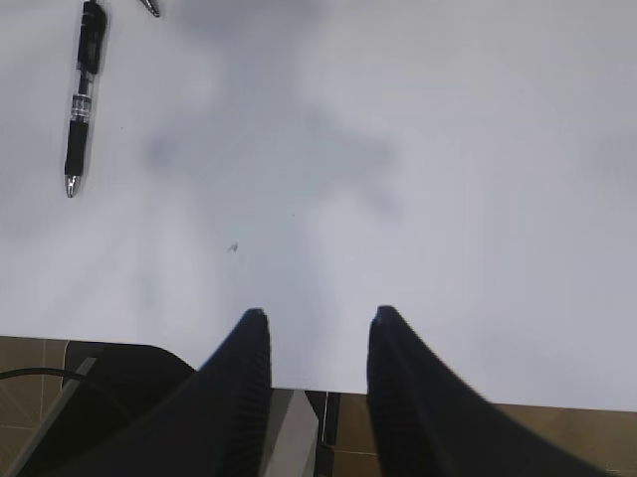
greater camera distance (the surface at x=337, y=107, the surface at x=234, y=388) - The surface at x=337, y=107
the surface at x=554, y=106 z-depth - 13 in
estimated depth of the surface at x=149, y=122 - 14 in
Distance (the surface at x=160, y=32, the surface at x=554, y=106) - 11 in
